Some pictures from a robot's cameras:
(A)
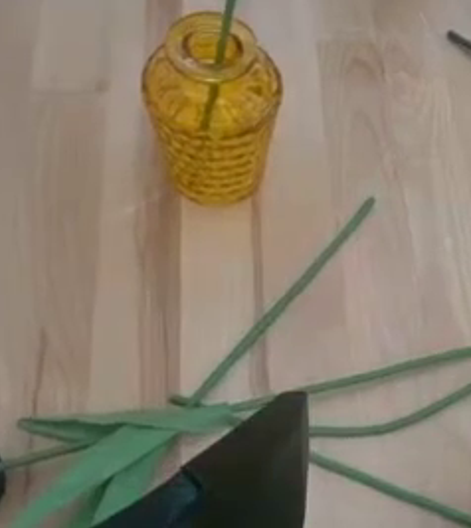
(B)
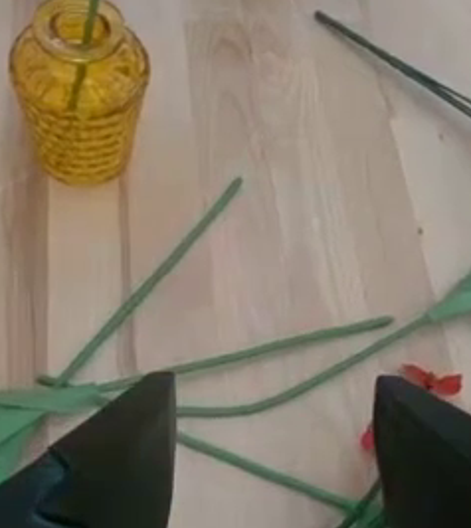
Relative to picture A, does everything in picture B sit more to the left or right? left
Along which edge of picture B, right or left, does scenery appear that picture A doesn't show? right
